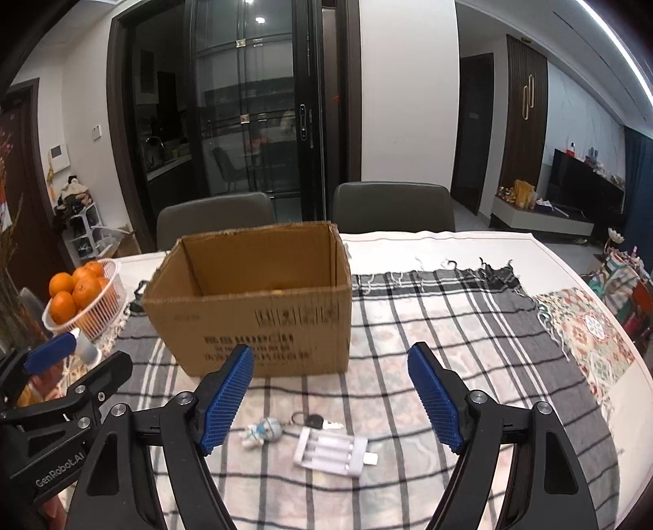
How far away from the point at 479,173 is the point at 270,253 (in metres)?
3.08

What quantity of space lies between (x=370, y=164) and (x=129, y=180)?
1587 millimetres

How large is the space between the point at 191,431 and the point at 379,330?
347 millimetres

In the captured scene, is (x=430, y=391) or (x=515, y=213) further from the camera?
(x=515, y=213)

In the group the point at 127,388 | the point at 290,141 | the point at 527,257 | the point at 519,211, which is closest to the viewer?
the point at 127,388

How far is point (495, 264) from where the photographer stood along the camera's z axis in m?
0.53

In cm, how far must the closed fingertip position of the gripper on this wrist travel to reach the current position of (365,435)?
19.3

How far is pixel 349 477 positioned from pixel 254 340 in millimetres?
188

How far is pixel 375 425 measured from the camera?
0.858 ft

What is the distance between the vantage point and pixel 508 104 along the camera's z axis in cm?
159.6

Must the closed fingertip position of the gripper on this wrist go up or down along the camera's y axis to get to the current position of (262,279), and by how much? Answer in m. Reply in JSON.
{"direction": "up", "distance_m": 0.038}

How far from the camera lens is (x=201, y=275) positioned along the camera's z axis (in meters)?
0.37

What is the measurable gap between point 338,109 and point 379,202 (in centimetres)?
96.7

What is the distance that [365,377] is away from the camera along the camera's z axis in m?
0.32

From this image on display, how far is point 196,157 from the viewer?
4.086ft

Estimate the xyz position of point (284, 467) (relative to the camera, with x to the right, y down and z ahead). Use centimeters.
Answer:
(-5.1, 20.8, 22.0)

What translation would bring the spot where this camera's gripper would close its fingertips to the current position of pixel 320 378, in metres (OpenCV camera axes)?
(-0.013, 0.094, 0.190)

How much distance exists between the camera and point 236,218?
630mm

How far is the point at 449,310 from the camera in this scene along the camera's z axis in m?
0.41

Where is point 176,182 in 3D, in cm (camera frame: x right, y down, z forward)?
(-140.2, -89.9, 185.0)

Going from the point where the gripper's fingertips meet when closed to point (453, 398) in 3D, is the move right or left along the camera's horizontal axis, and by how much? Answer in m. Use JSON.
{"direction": "right", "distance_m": 0.042}

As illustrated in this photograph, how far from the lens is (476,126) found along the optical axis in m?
2.22

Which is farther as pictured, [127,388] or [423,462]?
[127,388]

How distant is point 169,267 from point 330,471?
0.32 meters

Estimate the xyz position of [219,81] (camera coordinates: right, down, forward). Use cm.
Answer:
(-63.4, -114.6, 99.7)

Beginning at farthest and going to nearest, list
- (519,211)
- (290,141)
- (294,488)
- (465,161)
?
(465,161)
(519,211)
(290,141)
(294,488)

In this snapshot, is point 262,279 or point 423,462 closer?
point 423,462
